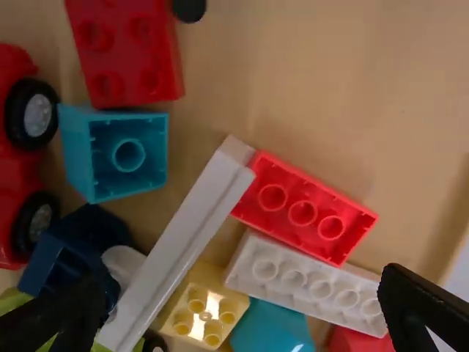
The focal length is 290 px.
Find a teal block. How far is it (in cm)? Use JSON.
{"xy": [118, 154], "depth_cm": 11.2}
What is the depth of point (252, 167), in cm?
11.9
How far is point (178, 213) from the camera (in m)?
0.098
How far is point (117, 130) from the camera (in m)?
0.108
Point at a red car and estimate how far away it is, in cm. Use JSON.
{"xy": [22, 147], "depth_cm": 10.7}
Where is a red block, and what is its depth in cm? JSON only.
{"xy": [304, 207], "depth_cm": 13.1}
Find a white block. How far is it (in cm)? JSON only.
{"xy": [304, 281], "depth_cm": 14.0}
